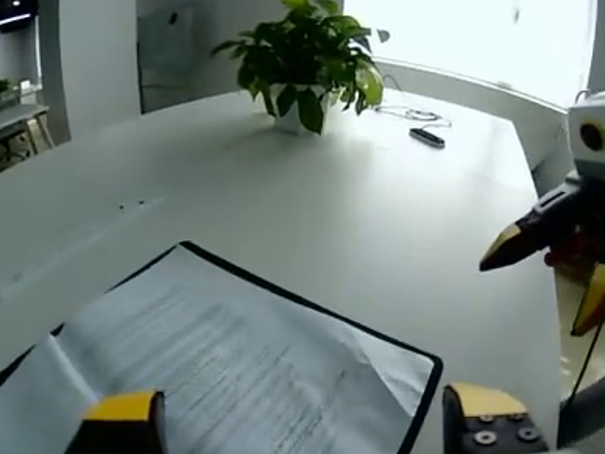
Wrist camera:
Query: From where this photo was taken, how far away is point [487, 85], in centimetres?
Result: 178.9cm
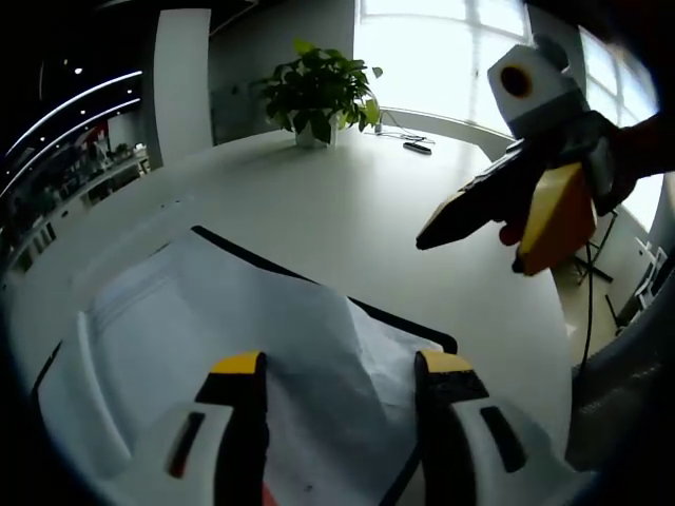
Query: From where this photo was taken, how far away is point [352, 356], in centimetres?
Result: 11.6cm
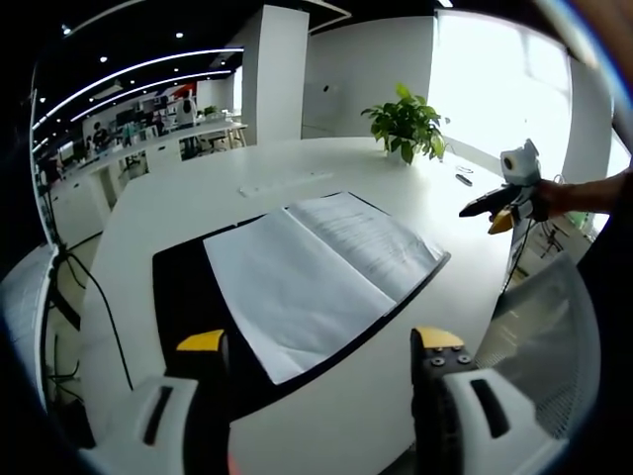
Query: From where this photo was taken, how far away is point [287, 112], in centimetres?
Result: 259.7cm
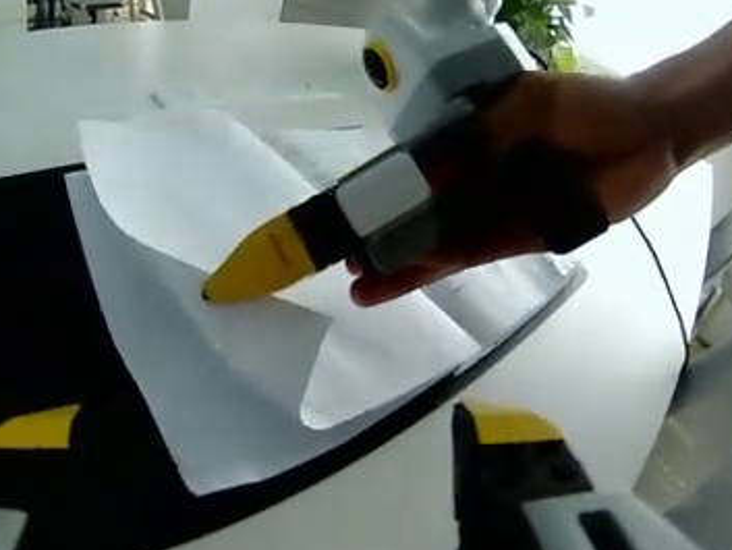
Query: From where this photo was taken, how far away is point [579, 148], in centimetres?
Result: 17.0cm
